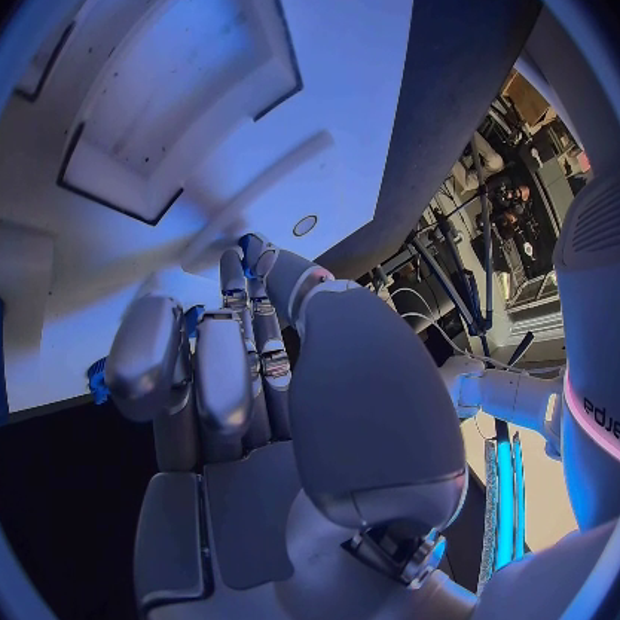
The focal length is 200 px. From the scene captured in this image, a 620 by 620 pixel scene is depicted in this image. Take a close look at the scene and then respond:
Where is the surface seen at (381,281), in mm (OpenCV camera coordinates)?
(484, -156, 1309)

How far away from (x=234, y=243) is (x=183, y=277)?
0.142 ft

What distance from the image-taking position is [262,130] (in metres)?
0.075

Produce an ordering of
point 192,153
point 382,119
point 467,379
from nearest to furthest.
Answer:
1. point 192,153
2. point 382,119
3. point 467,379

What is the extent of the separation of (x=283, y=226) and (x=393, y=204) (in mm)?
176

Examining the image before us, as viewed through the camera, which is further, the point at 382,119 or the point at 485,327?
the point at 485,327

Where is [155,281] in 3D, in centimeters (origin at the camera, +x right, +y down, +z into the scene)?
(-10.3, -1.6, 11.0)

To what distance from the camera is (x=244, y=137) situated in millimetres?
73

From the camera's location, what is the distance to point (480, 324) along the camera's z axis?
53.9cm

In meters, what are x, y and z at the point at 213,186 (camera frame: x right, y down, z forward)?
(-0.047, -0.049, 0.085)

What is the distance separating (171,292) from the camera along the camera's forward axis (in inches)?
5.07

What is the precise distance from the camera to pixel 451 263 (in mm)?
641

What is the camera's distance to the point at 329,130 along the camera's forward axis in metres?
0.094

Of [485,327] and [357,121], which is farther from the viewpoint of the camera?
[485,327]

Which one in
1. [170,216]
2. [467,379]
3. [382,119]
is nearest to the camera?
[170,216]

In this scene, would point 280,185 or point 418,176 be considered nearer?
point 280,185

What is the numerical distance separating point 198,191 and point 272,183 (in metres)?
0.040

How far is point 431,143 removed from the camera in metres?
0.152

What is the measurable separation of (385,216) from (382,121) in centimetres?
18.0

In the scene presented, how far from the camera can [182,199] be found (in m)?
0.080

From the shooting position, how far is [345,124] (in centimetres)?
9.5

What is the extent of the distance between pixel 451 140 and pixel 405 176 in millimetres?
66

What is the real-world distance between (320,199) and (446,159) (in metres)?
0.192
